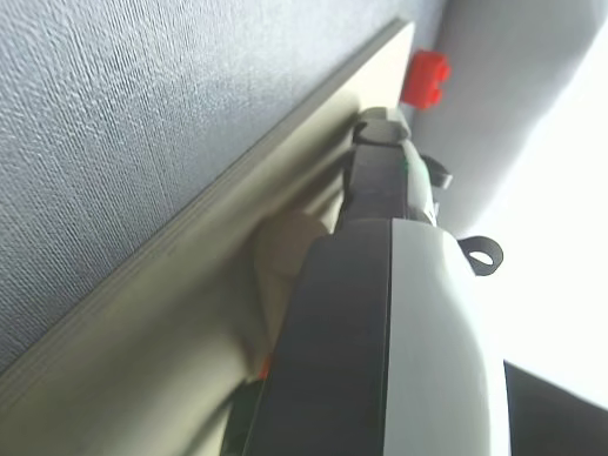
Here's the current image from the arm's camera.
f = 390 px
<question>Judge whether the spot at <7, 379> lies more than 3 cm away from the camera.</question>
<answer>yep</answer>
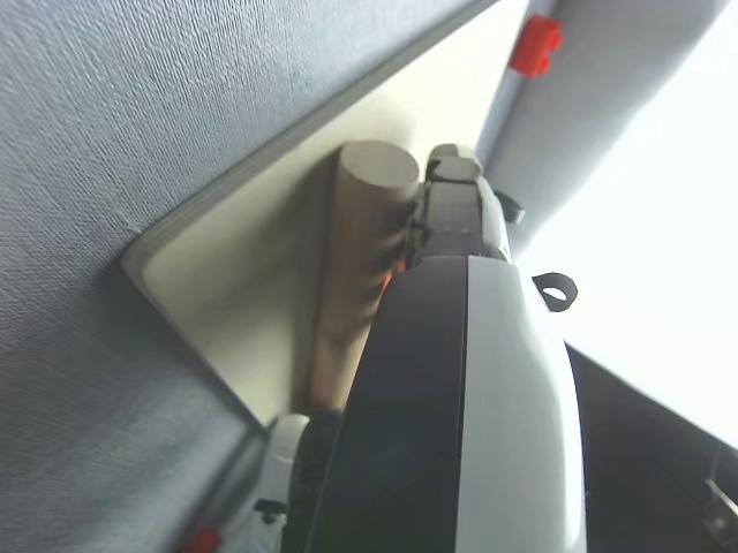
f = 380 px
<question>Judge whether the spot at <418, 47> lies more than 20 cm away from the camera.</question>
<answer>nope</answer>
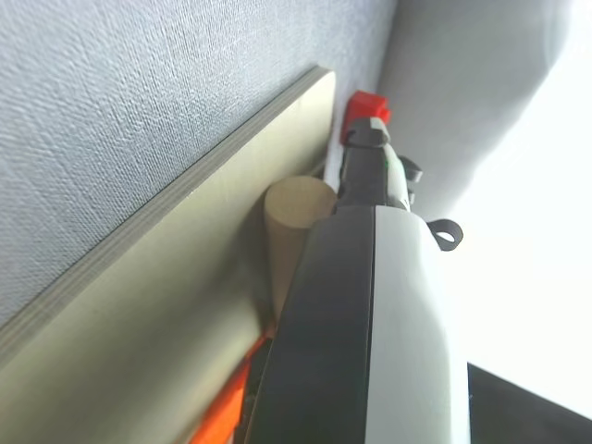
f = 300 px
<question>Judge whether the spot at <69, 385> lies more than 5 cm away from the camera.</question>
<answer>yep</answer>
